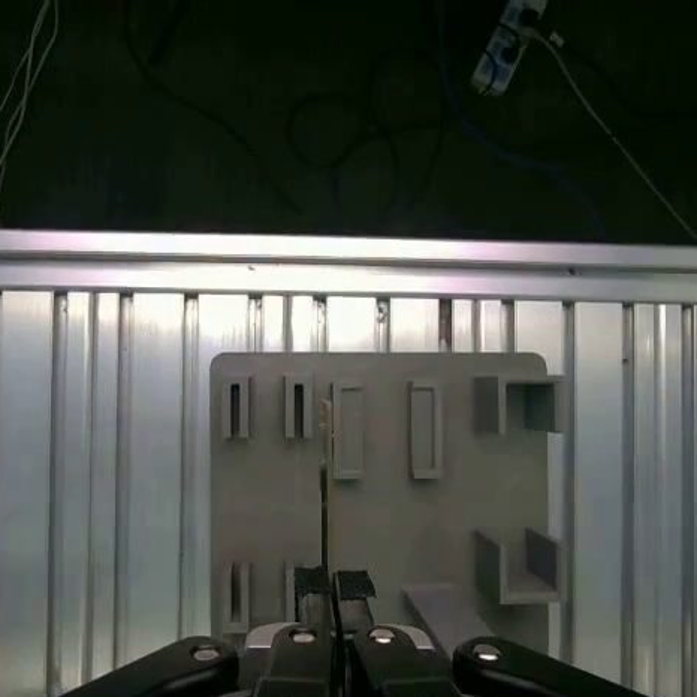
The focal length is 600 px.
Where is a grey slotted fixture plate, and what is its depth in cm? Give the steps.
Position in the image: (438, 477)
Endpoints: (211, 500), (546, 500)
Span in the image = 546 - 211 = 335 px
True span ≈ 20.6 cm
Distance from the camera = focal length · true span / span in the image = 600 · 20.6 / 335 = 36.9 cm
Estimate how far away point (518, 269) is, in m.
0.379
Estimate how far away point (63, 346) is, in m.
0.366
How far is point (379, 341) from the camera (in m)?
0.372
